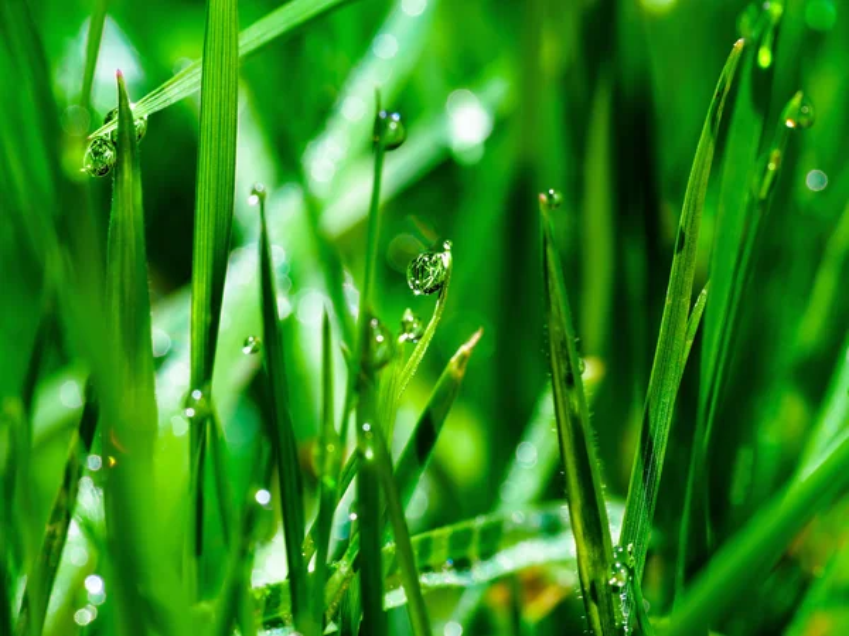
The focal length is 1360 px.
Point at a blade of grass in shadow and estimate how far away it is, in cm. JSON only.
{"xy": [671, 337], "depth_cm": 6.2}
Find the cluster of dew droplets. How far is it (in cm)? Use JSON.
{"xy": [108, 146], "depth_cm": 7.1}
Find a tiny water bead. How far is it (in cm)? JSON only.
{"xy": [429, 271], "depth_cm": 7.0}
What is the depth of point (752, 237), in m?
0.068
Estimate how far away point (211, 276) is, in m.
0.064
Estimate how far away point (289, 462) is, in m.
0.062
